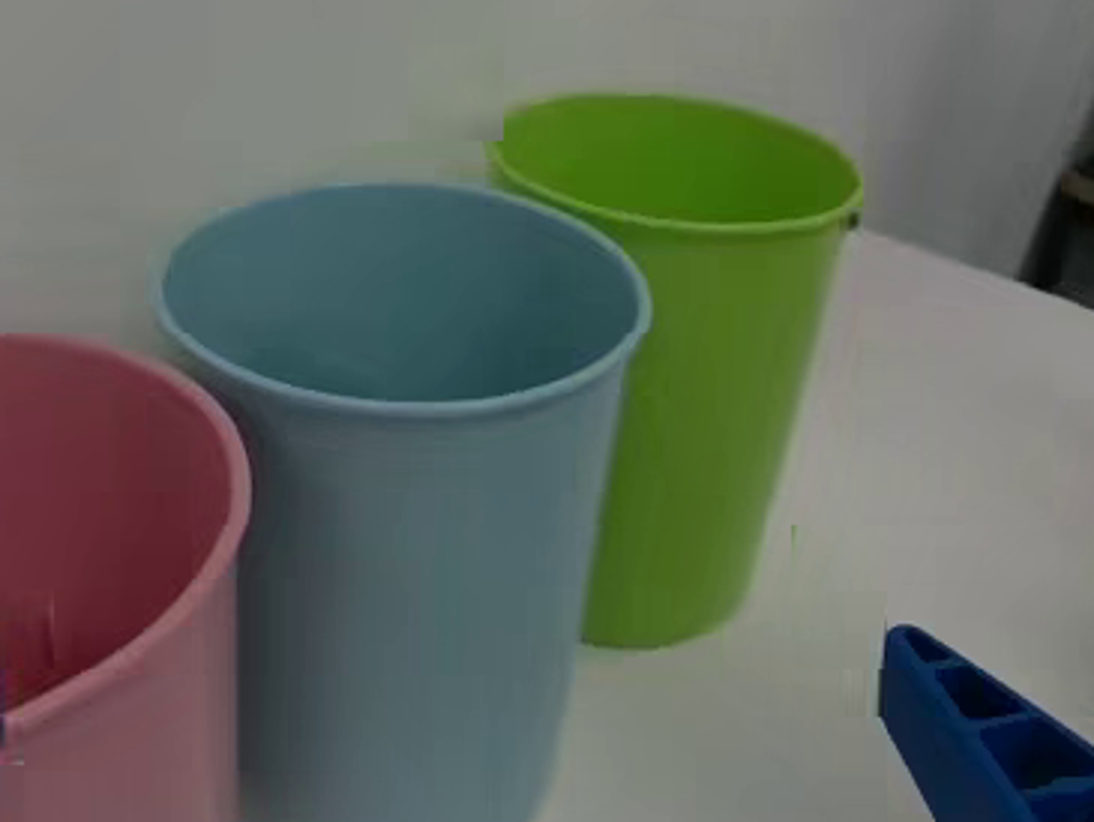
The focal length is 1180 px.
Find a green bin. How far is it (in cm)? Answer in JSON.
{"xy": [738, 244], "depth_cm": 44.7}
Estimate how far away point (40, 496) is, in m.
0.369
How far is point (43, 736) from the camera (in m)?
0.230
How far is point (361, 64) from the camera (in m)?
0.533
